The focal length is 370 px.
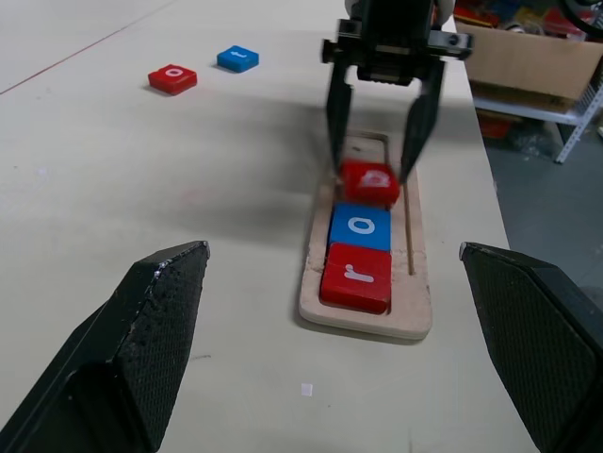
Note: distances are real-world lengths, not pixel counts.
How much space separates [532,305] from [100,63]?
401 mm

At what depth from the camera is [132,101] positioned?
11.86 inches

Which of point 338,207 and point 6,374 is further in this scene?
point 338,207

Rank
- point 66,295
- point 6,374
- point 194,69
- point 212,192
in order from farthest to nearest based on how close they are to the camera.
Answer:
point 194,69
point 212,192
point 66,295
point 6,374

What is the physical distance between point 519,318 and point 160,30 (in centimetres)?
47.2

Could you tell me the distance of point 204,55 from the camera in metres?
0.381

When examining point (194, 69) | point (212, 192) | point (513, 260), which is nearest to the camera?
point (513, 260)

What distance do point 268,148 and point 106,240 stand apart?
123 mm

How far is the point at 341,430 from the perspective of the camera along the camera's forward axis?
0.443 ft

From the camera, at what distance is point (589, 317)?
6.4 cm

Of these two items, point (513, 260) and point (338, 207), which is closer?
point (513, 260)

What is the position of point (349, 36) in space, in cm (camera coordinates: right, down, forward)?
(2.7, -11.1, 21.5)

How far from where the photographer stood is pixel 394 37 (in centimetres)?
20.5

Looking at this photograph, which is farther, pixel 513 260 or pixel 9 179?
pixel 9 179

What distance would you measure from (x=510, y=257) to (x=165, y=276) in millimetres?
75

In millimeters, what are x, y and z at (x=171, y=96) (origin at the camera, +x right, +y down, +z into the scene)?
(-110, -110, 312)

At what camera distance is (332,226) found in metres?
0.200

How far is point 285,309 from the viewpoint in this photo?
0.171 meters

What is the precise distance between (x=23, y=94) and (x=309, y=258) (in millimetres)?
280

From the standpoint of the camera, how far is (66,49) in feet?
1.199

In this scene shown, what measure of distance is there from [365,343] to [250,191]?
0.116m

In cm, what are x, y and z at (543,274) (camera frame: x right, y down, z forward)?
(4.9, 0.9, 7.4)

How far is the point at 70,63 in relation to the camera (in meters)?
0.343
